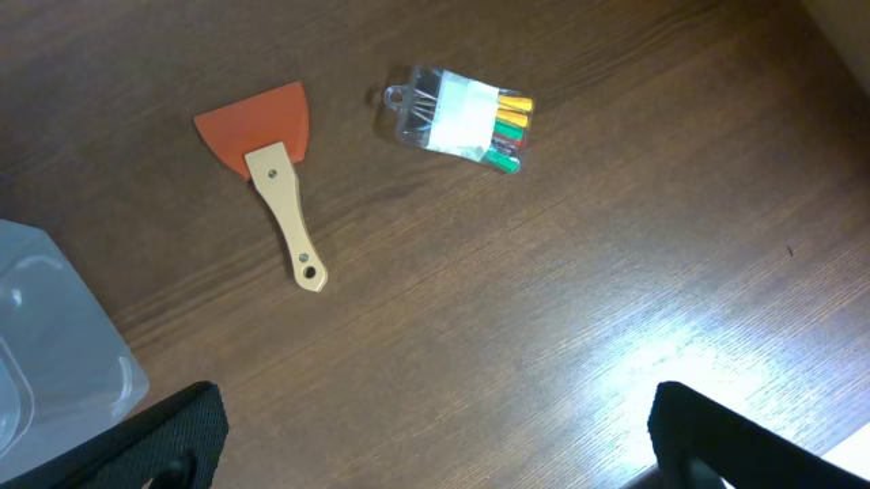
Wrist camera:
### distance from camera to the wooden tool handle at column 273, row 175, in inches?
It's 14.6 inches away.

### How far in front of the end effector tip, along its axis, is the orange scraper at column 254, row 131, in inches?
That'd be 12.5 inches.

### How far laterally do the gripper fingers have to travel to be aligned with the orange scraper at column 254, row 131, in inches?
Close to 6.2 inches to the left.

### The wooden tool handle at column 273, row 175 left of the gripper?
Yes

